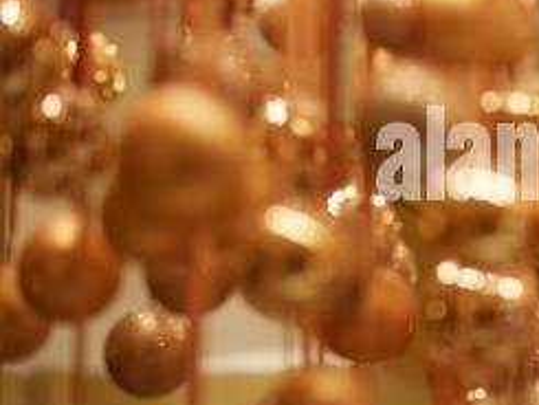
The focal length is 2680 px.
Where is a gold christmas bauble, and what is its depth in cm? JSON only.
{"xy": [185, 157], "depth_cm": 143.7}
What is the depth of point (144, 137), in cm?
144.8
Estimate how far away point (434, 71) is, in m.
1.530
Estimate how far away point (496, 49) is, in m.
1.518
